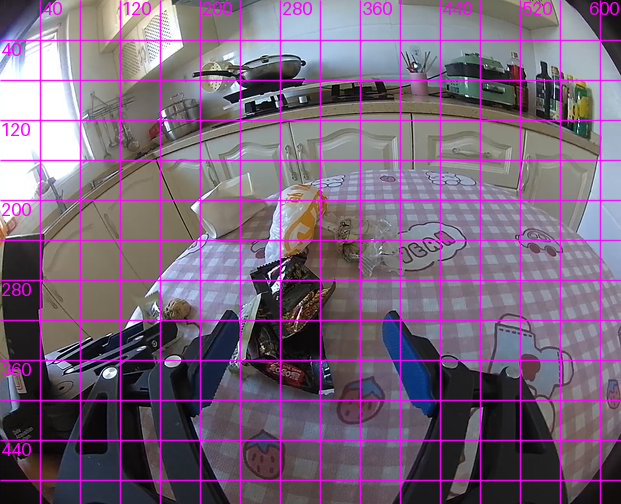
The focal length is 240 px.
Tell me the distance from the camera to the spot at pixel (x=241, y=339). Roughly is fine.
Roughly 0.15 m.

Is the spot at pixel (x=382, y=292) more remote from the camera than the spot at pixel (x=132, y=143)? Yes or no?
No.

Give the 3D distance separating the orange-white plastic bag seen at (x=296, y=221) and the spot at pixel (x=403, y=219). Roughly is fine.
Roughly 0.13 m.

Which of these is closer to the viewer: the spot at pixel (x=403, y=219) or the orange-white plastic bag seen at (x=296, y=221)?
The orange-white plastic bag seen at (x=296, y=221).

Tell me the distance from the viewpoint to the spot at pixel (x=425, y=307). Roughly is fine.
Roughly 0.16 m.

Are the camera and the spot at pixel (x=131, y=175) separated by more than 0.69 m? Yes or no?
Yes.

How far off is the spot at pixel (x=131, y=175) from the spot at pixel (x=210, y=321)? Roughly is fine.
Roughly 1.18 m.

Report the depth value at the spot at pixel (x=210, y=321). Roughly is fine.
Roughly 0.19 m.

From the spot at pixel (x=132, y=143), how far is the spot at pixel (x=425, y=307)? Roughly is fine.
Roughly 1.98 m.

